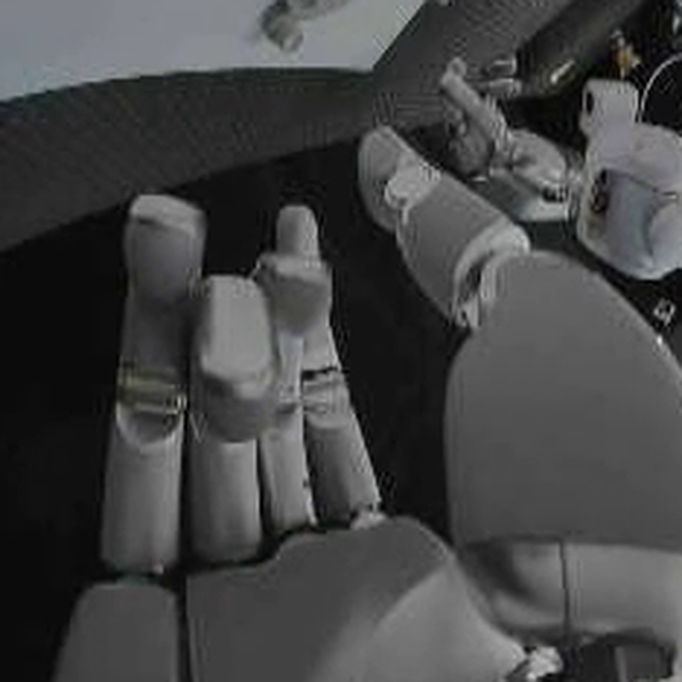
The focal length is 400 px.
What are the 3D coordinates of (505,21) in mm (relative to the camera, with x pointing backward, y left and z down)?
(-452, -229, -364)

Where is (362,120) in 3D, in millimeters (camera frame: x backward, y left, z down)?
(-469, -25, -224)

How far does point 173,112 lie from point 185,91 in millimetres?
15

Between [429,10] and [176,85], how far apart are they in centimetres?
25.1

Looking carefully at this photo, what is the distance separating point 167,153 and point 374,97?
0.874 ft

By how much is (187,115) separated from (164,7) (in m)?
0.088

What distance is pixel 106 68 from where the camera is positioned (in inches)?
6.01

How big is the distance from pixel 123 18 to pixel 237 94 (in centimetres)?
12.2

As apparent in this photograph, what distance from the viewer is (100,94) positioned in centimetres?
16.6

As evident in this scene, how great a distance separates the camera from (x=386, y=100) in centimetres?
45.6

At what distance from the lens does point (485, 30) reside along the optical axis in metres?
0.439

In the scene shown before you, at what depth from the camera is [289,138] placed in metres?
0.376

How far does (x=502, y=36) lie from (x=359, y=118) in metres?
0.281

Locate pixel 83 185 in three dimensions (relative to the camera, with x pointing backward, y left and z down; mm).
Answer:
(-211, 164, -74)

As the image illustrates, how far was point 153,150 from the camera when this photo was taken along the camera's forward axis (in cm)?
23.8

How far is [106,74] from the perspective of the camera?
0.155 m

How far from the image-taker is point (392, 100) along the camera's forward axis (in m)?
0.470

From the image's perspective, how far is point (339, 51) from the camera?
28.6cm
